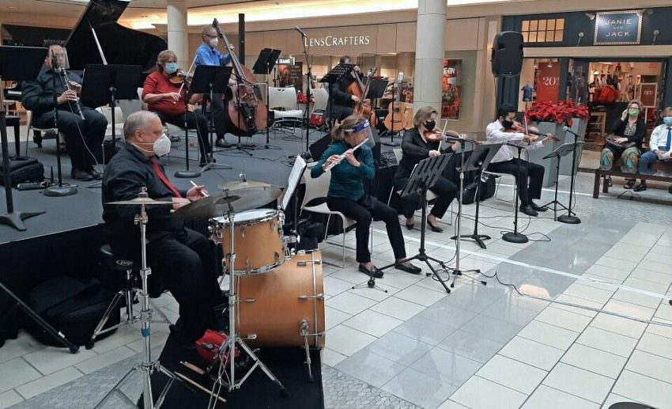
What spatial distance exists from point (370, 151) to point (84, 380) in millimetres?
2879

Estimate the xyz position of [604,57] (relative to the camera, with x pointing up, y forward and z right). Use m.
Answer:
(2.88, 11.27, 5.26)

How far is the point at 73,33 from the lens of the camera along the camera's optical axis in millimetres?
5906

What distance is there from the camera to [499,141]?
277 inches

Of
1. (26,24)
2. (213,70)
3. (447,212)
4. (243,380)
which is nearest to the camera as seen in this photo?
(243,380)

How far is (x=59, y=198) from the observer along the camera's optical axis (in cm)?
472

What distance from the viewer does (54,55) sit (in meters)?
4.73

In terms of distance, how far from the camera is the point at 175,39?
42.2 ft

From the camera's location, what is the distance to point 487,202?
792 cm

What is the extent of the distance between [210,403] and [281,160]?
175 inches

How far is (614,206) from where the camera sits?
7.68 m

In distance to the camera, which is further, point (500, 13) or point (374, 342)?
point (500, 13)

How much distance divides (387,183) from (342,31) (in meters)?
8.48

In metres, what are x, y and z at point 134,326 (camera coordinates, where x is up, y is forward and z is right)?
(-0.81, 3.81, -1.33)

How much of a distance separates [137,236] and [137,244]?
49mm

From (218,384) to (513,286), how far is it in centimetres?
268

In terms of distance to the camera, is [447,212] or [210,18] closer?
[447,212]

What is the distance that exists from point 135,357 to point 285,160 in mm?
3975

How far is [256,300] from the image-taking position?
3.12 metres

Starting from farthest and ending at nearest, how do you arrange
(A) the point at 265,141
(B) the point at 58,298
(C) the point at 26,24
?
(C) the point at 26,24, (A) the point at 265,141, (B) the point at 58,298

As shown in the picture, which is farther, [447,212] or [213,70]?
[447,212]

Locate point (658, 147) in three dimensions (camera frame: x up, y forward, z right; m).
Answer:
(0.80, 8.09, 4.55)

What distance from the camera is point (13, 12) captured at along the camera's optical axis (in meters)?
18.1
